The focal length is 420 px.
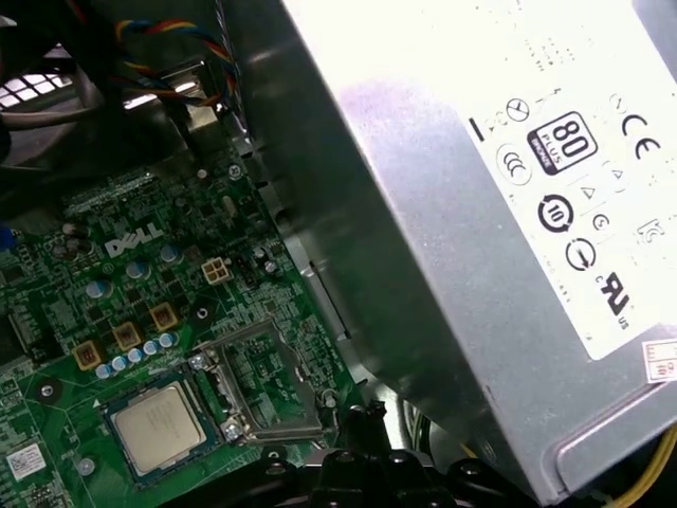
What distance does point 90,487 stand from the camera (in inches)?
7.28

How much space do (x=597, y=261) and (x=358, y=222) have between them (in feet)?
0.152

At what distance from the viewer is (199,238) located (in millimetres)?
204

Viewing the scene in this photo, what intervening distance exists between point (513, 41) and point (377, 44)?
0.025 m

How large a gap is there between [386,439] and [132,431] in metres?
0.123

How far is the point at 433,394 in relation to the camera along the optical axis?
0.102 m

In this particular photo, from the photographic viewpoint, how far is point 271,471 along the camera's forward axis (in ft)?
0.327

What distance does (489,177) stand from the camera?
0.072 meters

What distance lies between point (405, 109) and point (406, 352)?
0.063 m

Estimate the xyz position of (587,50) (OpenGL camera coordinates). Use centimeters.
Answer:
(4.7, 3.9, -7.7)

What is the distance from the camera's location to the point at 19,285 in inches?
7.52

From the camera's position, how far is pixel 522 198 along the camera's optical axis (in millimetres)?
72

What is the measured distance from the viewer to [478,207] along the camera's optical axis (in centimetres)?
7.1

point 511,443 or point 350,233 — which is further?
point 350,233

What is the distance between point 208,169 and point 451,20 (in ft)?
0.515

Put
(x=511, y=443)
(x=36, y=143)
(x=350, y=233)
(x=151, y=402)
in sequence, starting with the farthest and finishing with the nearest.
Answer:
(x=151, y=402) > (x=36, y=143) > (x=350, y=233) > (x=511, y=443)

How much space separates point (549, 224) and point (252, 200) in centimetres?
15.9

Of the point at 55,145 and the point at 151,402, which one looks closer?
the point at 55,145

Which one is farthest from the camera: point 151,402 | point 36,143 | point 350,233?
point 151,402

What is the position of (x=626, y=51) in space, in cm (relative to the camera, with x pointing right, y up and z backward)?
(5.5, 3.9, -7.8)

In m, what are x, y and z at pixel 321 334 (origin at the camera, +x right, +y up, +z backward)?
(-0.008, -0.037, -0.206)

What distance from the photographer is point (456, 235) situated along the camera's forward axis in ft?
0.231

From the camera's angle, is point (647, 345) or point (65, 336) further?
point (65, 336)
